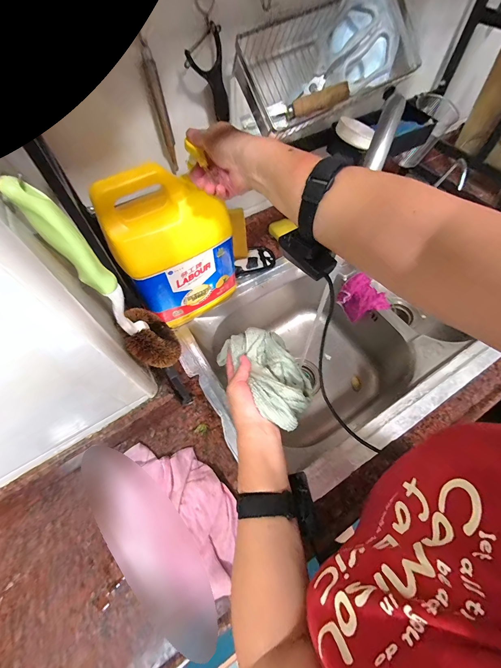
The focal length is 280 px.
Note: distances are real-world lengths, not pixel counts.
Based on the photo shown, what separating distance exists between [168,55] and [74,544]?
0.697m

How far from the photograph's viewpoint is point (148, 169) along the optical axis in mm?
375

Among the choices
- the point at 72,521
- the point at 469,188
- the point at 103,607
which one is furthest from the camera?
the point at 469,188

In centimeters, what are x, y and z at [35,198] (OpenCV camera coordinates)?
(-15.1, -9.6, 19.7)

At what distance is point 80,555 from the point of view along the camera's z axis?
405 mm

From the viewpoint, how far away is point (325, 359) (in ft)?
2.541

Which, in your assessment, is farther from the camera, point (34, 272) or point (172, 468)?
point (172, 468)

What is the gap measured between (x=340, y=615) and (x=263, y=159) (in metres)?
0.401

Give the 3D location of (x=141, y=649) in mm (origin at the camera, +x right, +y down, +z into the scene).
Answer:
(-138, 403, 357)

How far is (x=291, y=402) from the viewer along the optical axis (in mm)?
370

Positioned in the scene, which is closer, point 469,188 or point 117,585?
point 117,585

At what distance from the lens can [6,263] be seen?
0.188 metres

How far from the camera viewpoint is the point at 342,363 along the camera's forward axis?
75.7cm

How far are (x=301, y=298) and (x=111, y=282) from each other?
55.8cm

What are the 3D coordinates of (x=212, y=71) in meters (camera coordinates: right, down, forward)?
(-0.056, -0.383, 0.408)

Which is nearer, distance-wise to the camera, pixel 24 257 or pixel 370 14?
pixel 24 257

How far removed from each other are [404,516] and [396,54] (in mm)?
671

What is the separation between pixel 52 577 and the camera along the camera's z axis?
38.9 centimetres

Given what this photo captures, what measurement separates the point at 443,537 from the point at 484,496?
4.2 centimetres

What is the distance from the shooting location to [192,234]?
1.409ft

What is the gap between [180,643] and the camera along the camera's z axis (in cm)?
35.7

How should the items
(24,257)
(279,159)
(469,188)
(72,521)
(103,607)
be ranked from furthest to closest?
(469,188) > (72,521) > (103,607) > (279,159) > (24,257)

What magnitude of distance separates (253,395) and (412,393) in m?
0.331
